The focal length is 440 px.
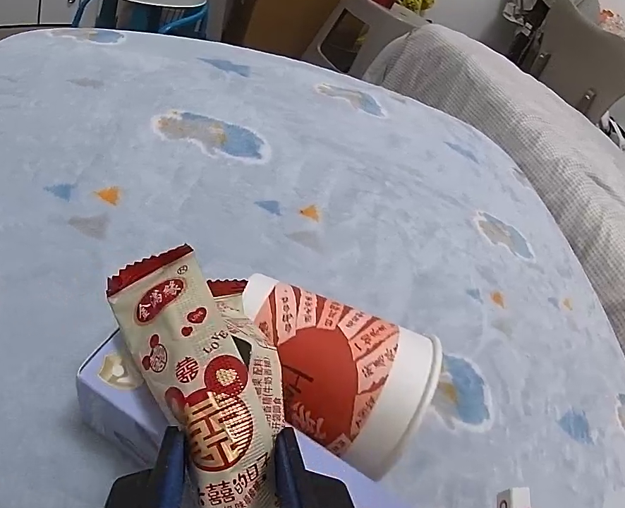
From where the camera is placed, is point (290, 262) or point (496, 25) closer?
point (290, 262)

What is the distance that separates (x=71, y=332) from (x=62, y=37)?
364mm

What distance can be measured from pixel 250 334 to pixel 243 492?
0.045 meters

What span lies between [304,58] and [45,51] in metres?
1.088

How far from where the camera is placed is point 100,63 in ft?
1.119

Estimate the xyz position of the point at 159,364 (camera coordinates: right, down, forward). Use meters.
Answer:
(-0.042, 0.030, 0.110)

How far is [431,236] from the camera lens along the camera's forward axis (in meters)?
0.347

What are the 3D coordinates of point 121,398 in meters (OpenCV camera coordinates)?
(-0.060, 0.045, 0.121)

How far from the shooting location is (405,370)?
148 mm

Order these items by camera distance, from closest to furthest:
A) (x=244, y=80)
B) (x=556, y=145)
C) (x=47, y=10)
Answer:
1. (x=244, y=80)
2. (x=556, y=145)
3. (x=47, y=10)

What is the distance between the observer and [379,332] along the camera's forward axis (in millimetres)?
159

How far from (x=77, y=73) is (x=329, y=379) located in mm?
338

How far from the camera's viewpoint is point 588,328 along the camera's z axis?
396mm

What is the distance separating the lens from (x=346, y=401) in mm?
144

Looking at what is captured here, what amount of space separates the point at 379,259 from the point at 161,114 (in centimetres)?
19.6

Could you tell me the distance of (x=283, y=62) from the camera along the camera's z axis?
0.482 metres

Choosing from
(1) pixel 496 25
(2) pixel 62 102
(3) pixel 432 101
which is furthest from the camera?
(1) pixel 496 25

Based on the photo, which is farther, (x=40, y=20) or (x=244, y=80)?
(x=40, y=20)

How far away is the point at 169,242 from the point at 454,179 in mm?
327

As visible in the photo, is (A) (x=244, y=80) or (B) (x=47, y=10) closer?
(A) (x=244, y=80)

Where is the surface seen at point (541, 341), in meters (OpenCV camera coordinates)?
(0.198, 0.063, 0.329)

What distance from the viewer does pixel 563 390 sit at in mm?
304

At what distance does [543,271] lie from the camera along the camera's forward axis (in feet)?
1.363
